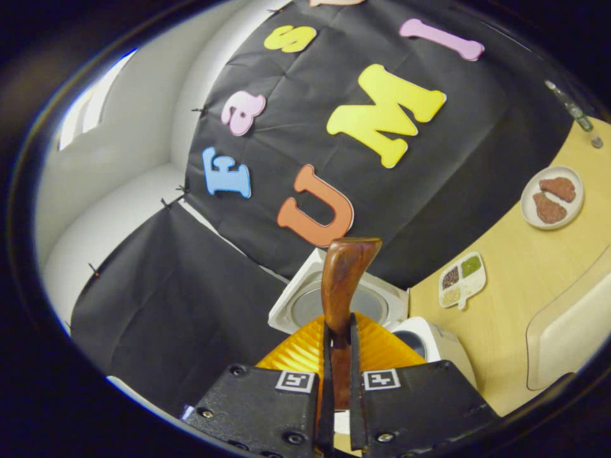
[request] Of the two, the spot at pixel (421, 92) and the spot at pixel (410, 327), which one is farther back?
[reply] the spot at pixel (421, 92)
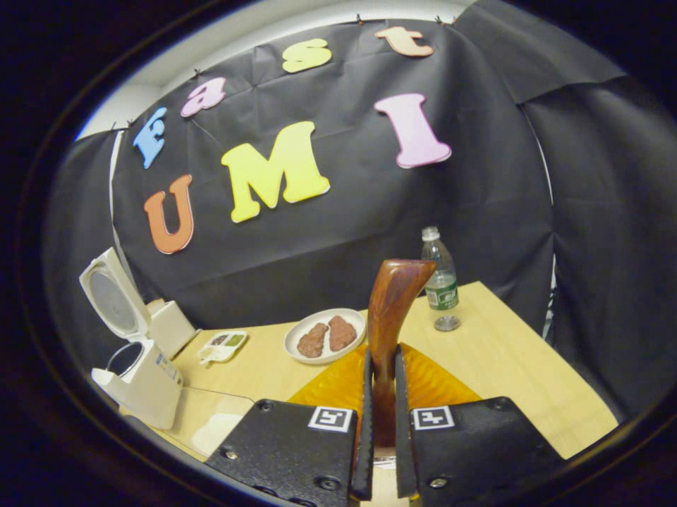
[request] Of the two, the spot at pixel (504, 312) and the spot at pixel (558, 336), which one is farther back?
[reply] the spot at pixel (558, 336)
